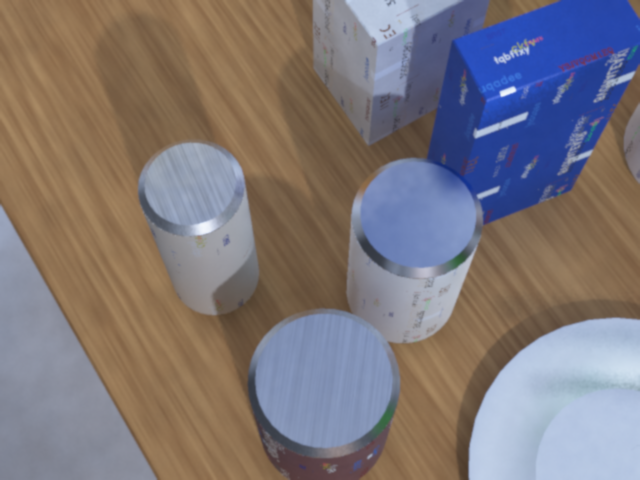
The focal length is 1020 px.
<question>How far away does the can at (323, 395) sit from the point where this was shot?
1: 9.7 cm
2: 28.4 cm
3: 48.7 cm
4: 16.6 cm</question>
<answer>3</answer>
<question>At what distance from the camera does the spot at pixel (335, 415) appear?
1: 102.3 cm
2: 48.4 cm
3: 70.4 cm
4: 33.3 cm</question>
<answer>2</answer>
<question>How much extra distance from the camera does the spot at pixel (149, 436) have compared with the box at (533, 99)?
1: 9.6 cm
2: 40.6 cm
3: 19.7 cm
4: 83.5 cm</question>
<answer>1</answer>
